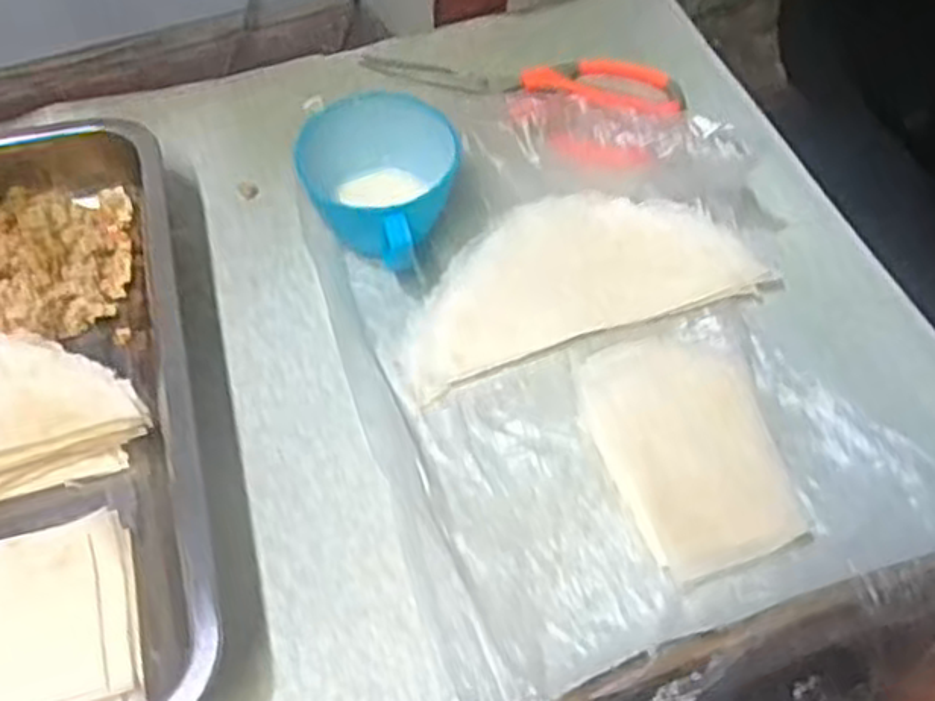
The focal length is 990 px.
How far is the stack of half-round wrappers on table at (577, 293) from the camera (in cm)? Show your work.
Edge pixels: (407, 363), (743, 241)
True size ≈ 19.6 cm
Size in the image = √((743 − 407)² + (363 − 241)²) = 357 px
Depth = focal length × true size ÷ size in the image = 990 × 19.6 ÷ 357 = 54.4 cm
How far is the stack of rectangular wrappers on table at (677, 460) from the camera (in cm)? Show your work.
Edge pixels: (641, 339), (732, 568)
True size ≈ 12.0 cm
Size in the image = √((732 − 641)² + (568 − 339)²) = 246 px
Depth = focal length × true size ÷ size in the image = 990 × 12.0 ÷ 246 = 48.3 cm
